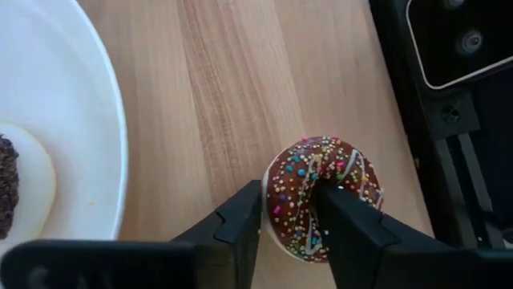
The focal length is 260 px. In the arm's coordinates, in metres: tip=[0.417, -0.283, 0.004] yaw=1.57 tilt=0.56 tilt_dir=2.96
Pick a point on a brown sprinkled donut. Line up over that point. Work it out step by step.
Brown sprinkled donut: at (321, 156)
Going straight down, the gripper lands at: (282, 192)
Gap right in the picture ≈ 0.013 m
Gap up in the picture ≈ 0.013 m
Picture right, in the arm's axes = (cos(yaw), sin(yaw)) = (cos(1.57), sin(1.57)) = (0.001, 1.000)
Picture up, in the arm's axes = (-sin(yaw), cos(yaw)) = (-1.000, 0.001)
Move = gap right · picture right + gap up · picture up = 0.013 · (0.001, 1.000) + 0.013 · (-1.000, 0.001) = (-0.013, 0.013) m
New position = tip + move = (0.417, -0.283) + (-0.013, 0.013) = (0.404, -0.270) m
Distance to move = √((-0.013)² + 0.013²) = 0.018 m
Lined up to begin with (within 0.02 m)? 0.018 < 0.02, so yes
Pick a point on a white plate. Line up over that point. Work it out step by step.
White plate: at (59, 89)
Going straight down, the gripper lands at: (282, 192)
Gap right in the picture ≈ -0.090 m
Gap up in the picture ≈ 0.039 m
Picture right, in the arm's axes = (cos(yaw), sin(yaw)) = (cos(1.57), sin(1.57)) = (0.001, 1.000)
Picture up, in the arm's axes = (-sin(yaw), cos(yaw)) = (-1.000, 0.001)
Move = gap right · picture right + gap up · picture up = -0.090 · (0.001, 1.000) + 0.039 · (-1.000, 0.001) = (-0.039, -0.090) m
New position = tip + move = (0.417, -0.283) + (-0.039, -0.090) = (0.378, -0.373) m
Distance to move = √((-0.039)² + (-0.090)²) = 0.098 m
Lined up to begin with (within 0.02 m)? 0.098 ≥ 0.02, so no
